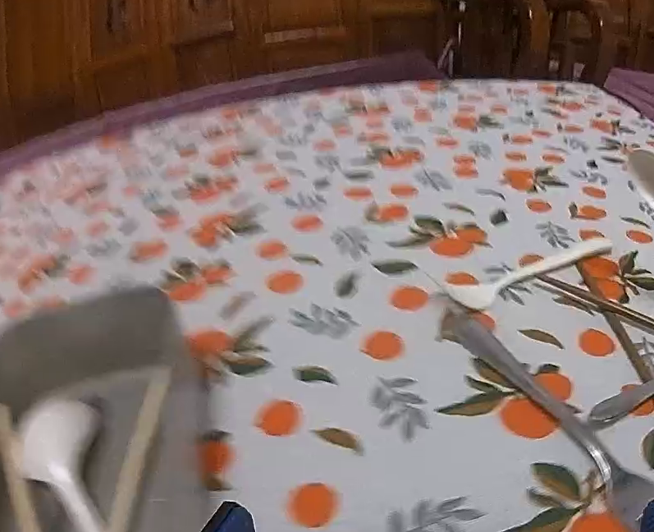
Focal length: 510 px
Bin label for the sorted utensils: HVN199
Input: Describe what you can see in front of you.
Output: A table is covered with a white cloth printed with oranges and leaves. A grey tray on the left holds a white spoon and light-coloured sticks, and more utensils lie on the right. Brown wooden panelling is visible behind the table.
Input: Which is nearer to us in this shot, the grey metal tray @ 64,341 or the white ladle @ 59,446?
Output: the white ladle
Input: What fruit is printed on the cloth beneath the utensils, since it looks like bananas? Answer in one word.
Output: Oranges
Input: Please give distance of the grey metal tray @ 64,341 from the white ladle @ 59,446. In cm, please. No need to be exact.
Output: 6 centimetres
Input: Please tell me the depth of pixel 545,287 as seen from the camera. In cm, please. No need to be exact.
Output: 28 centimetres
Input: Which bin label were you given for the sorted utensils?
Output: HVN199
Input: What's the z-distance of the point @ 532,396 from the camera, in cm? No need to be exact.
Output: 22 centimetres
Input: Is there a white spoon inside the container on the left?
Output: Yes, there is.
